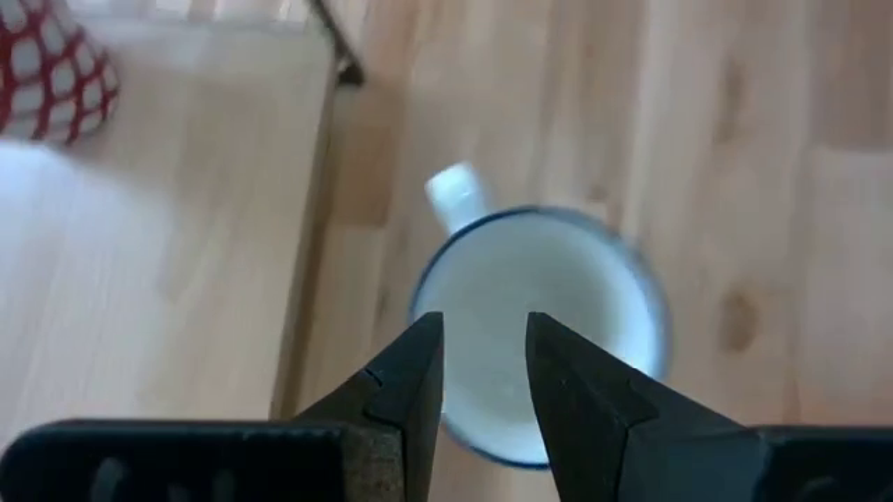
Question: how far is the white handle near column 454, row 188 away from the gripper tips
Measure in meters.
Answer: roughly 0.075 m

